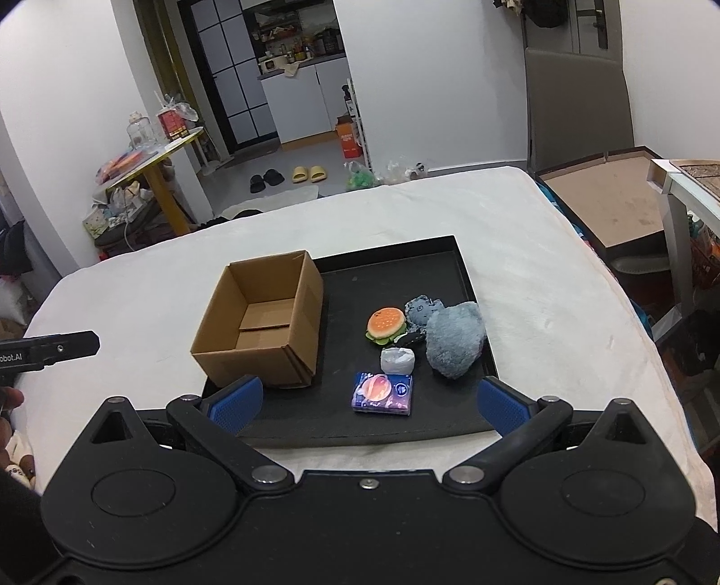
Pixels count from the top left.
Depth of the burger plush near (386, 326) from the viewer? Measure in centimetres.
The depth is 45.4 centimetres.
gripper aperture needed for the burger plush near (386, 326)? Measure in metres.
Maybe 0.060 metres.
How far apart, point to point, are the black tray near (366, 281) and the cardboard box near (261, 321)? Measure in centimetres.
They're about 18.9 centimetres apart.
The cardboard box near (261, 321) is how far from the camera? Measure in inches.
Estimated at 21.2 inches.
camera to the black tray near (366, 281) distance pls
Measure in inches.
That's 22.4 inches.
